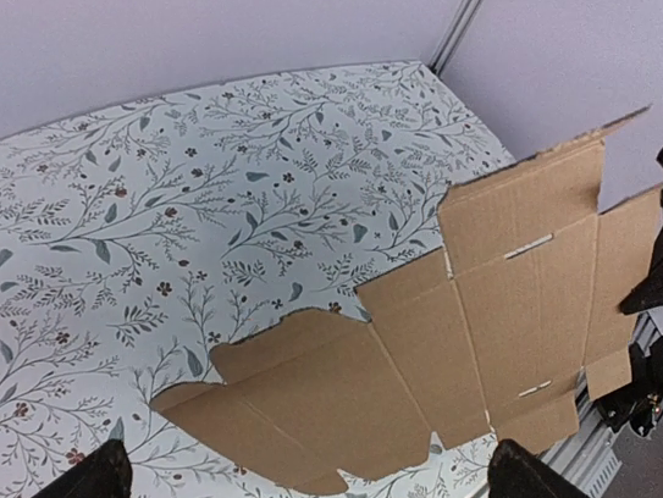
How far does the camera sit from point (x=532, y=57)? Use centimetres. 74.1 cm
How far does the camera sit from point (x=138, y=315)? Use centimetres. 41.1 cm
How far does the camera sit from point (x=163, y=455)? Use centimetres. 34.5 cm
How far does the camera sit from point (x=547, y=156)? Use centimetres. 16.5 cm
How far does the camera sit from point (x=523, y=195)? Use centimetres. 17.7 cm
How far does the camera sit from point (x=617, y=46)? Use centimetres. 58.5 cm
